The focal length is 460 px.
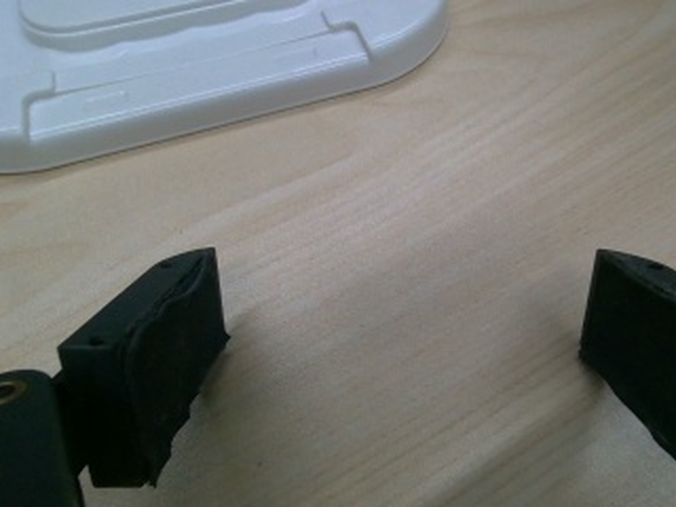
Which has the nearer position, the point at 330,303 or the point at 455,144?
the point at 330,303

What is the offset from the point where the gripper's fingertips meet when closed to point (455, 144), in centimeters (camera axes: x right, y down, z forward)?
(1.7, -3.8, 1.6)

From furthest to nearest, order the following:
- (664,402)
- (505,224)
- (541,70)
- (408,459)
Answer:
(541,70) → (505,224) → (408,459) → (664,402)

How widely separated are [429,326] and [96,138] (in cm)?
10.1

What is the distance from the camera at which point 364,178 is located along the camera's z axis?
0.124 m

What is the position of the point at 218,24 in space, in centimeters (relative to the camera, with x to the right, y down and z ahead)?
(-3.7, -7.2, 14.6)

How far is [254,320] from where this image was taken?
0.107m

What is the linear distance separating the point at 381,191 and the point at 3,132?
0.099m

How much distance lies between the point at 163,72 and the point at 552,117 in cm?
11.3

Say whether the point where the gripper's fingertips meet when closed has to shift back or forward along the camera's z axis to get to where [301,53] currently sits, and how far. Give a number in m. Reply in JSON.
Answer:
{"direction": "forward", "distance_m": 0.021}

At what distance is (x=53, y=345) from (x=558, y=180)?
5.17 inches

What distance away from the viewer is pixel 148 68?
13.7 centimetres

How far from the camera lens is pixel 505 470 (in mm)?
89

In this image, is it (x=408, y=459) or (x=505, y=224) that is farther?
(x=505, y=224)

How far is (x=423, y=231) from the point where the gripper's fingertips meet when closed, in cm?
1.5

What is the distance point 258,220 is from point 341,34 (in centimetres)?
6.2

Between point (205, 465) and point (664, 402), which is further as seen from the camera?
point (205, 465)

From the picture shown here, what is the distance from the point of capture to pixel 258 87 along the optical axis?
130mm

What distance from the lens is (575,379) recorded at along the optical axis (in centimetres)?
9.6

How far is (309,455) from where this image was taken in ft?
0.305

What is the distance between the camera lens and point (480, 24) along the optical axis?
0.152 meters

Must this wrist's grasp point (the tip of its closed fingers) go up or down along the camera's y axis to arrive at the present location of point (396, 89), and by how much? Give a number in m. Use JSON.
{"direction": "up", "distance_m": 0.058}

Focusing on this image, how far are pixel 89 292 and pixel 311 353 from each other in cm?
5.6

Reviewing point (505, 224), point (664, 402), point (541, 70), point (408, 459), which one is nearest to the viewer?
point (664, 402)

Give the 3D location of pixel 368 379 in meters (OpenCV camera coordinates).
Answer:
(0.007, 0.027, 0.099)

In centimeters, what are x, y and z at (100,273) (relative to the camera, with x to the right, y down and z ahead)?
(-5.8, 0.5, 11.5)

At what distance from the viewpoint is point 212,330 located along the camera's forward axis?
0.284 feet
